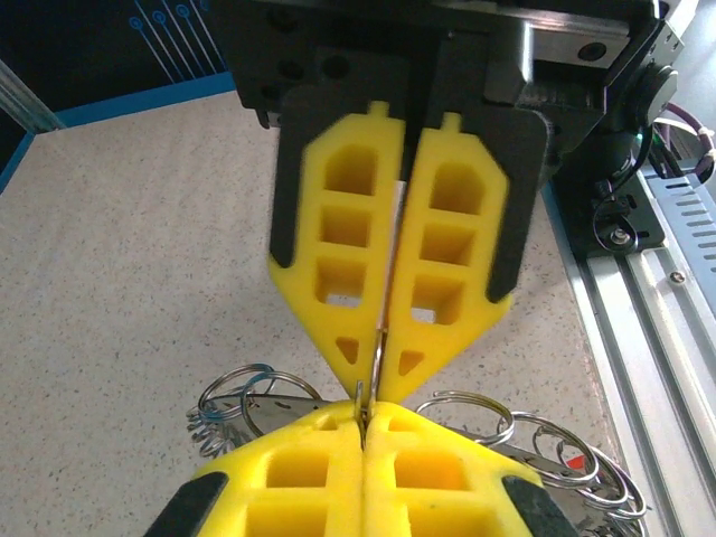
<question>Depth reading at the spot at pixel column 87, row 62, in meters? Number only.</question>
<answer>0.654</answer>
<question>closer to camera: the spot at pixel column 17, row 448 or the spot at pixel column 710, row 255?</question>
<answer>spot at pixel column 710, row 255</answer>
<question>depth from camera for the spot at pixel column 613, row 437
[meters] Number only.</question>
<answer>0.288</answer>
